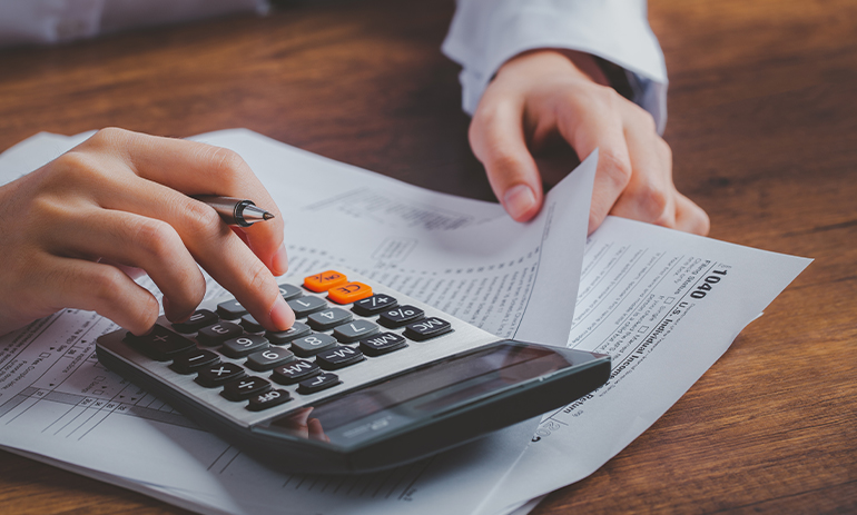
What width must the gripper clear to close on the pen located at 235,209? A rough figure will do. 0.01 meters
i need the depth for the calculator keypad located at 293,348
A rough figure will do. 0.41 meters
Okay, and how long is the calculator located at 346,377? A rough figure will do. 0.18 meters
how far away is the calculator located at 346,377 from the pen located at 235,209
A rough figure will do. 0.08 meters
